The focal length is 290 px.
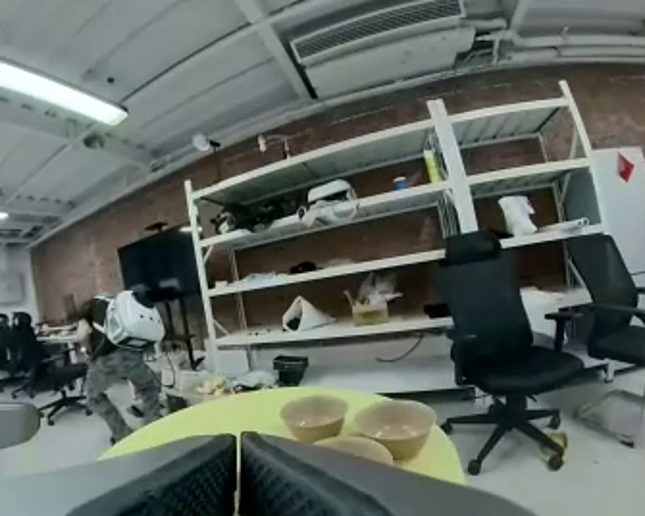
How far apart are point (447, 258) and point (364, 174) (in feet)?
4.167

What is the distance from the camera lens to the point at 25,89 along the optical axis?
1214 mm

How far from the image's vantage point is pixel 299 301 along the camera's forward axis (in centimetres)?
228.0

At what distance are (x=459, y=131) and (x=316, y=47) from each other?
126.3 cm

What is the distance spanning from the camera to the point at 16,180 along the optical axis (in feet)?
8.091

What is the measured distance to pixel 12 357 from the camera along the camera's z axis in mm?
2394

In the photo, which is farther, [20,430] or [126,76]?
[126,76]

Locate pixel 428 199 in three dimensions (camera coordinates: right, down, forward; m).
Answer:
(0.828, -0.457, 2.330)

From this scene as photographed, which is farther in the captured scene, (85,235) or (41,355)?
(85,235)

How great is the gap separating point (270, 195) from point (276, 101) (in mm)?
1118

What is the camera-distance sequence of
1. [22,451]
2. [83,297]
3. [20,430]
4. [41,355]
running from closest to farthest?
[20,430]
[22,451]
[41,355]
[83,297]

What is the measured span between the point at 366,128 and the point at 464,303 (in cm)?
188.6

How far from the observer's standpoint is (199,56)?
6.242 feet

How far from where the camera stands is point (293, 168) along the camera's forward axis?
234.1 centimetres

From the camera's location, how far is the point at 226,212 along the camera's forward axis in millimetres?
2437

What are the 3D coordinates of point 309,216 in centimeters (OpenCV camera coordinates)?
(-9.0, -29.7, 212.5)

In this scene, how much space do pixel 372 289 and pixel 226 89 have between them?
2.353m

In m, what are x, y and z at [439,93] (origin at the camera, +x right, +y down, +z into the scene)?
(1.169, -1.554, 2.698)

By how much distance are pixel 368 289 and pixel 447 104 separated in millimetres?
1922

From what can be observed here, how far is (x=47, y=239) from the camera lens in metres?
3.790

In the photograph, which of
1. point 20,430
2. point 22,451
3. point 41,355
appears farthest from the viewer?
point 41,355

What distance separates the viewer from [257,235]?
95.19 inches

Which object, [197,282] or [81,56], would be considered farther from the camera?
[197,282]
